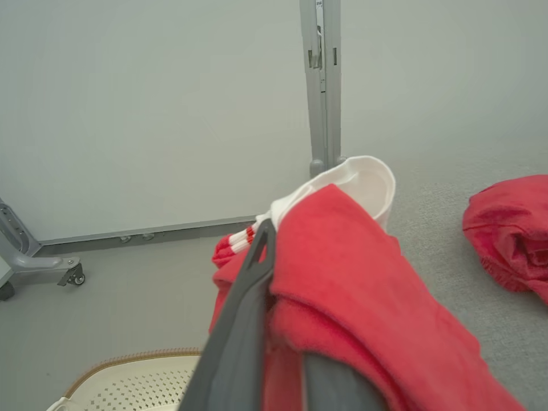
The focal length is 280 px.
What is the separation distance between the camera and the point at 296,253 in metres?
0.08

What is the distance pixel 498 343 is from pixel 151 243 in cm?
95.3

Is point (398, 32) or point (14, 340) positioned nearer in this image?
point (398, 32)

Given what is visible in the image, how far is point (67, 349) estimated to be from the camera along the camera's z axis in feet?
2.18

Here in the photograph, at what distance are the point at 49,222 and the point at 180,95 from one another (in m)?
0.63

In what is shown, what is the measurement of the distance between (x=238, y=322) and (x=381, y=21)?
0.71 m

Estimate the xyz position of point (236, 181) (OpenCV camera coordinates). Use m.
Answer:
(-0.106, -0.067, 0.802)

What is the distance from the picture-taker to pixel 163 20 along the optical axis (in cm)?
58.6

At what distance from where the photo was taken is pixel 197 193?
82.4 centimetres

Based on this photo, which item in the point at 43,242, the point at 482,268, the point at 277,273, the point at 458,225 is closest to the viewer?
the point at 277,273

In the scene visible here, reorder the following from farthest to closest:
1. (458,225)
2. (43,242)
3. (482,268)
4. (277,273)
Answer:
(43,242) → (458,225) → (482,268) → (277,273)

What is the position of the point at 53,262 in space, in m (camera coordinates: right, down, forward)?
(-0.656, 0.169, 0.816)

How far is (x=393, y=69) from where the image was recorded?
0.64m

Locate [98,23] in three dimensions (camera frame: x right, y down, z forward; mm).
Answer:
(-379, -393, 586)

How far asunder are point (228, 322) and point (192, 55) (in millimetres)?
689

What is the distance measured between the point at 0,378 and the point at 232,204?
697mm

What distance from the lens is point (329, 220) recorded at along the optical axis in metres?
0.09

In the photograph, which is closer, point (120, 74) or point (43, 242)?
point (120, 74)

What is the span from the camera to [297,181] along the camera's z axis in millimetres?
799

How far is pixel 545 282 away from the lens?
201 mm

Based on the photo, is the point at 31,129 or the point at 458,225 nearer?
the point at 458,225

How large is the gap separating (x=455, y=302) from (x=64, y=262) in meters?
0.98

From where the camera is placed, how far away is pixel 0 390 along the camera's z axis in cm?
59.5
